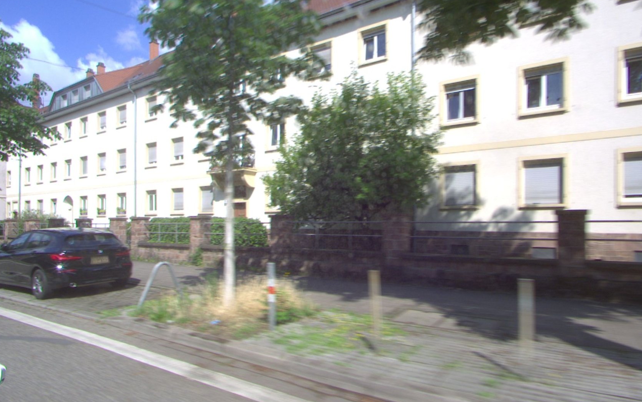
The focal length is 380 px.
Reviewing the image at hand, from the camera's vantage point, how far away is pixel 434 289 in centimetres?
790

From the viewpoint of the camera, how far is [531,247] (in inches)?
482

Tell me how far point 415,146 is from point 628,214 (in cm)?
677

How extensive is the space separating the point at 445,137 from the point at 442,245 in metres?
3.92

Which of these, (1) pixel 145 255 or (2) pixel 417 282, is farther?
(1) pixel 145 255

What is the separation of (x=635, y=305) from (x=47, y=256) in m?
11.1

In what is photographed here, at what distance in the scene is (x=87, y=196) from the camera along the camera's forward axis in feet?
100

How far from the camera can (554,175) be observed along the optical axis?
12.2 meters

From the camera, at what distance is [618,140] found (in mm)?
11126

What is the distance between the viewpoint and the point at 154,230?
15294 mm

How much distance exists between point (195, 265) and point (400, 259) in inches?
288

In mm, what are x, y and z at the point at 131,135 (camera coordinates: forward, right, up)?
(26878, -13028, 4324)

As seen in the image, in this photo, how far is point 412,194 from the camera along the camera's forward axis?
12099 mm

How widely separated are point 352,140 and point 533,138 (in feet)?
20.2

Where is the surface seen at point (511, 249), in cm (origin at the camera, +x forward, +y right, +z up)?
(1261, 657, -161)

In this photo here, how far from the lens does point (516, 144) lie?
12.7m

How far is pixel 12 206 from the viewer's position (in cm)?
3892

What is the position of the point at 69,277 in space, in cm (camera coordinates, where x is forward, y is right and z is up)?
(799, -521, -153)

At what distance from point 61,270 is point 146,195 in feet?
61.4

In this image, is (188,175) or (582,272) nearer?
(582,272)

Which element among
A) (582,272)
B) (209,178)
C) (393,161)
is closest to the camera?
(582,272)

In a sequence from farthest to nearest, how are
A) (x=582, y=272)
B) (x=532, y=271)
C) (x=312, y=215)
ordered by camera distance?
(x=312, y=215) → (x=532, y=271) → (x=582, y=272)
